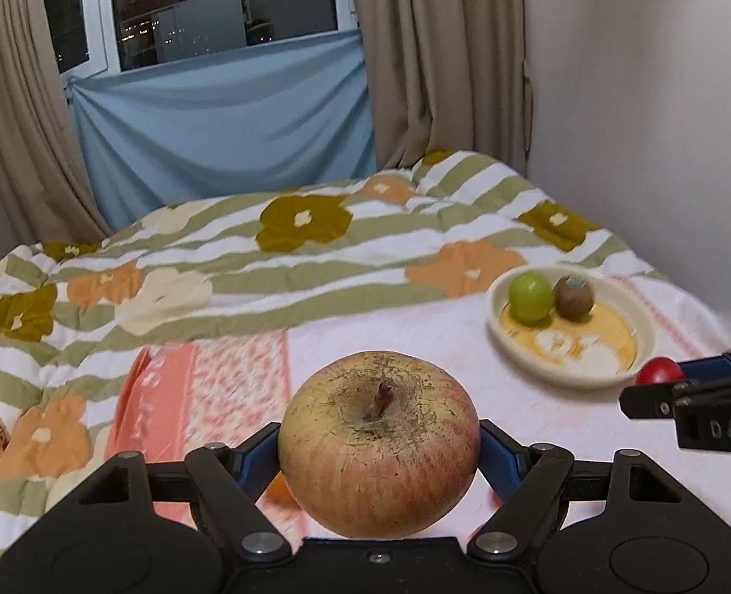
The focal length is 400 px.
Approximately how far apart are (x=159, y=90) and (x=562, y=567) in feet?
5.370

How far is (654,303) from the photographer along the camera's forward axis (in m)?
0.430

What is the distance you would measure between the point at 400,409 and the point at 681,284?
3.867 ft

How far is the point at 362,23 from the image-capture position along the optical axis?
44.54 inches

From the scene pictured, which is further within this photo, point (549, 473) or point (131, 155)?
point (131, 155)

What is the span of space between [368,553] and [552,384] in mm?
341

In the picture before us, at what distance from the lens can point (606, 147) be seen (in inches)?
41.28

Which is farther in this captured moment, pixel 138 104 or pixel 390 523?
pixel 138 104

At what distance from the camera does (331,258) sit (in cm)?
90.9

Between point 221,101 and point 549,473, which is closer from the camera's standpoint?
point 549,473

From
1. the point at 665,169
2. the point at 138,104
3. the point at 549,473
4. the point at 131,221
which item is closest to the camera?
the point at 549,473

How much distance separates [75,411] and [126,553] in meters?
0.798

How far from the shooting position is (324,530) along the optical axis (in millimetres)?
252

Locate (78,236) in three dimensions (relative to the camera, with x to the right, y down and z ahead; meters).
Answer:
(-1.118, -0.269, 1.243)

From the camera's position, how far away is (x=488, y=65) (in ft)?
4.163

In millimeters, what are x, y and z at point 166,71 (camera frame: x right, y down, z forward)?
(-741, -861, 1173)

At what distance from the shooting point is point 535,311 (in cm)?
39.4

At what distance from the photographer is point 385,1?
1.039 meters

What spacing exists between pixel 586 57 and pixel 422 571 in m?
1.441

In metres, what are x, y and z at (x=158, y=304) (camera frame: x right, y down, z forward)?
(-0.481, 0.008, 0.834)

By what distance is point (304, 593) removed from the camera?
0.046 m

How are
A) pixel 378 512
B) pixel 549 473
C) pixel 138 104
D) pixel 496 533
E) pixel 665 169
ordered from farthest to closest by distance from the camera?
1. pixel 138 104
2. pixel 665 169
3. pixel 378 512
4. pixel 549 473
5. pixel 496 533

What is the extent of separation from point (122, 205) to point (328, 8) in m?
1.120
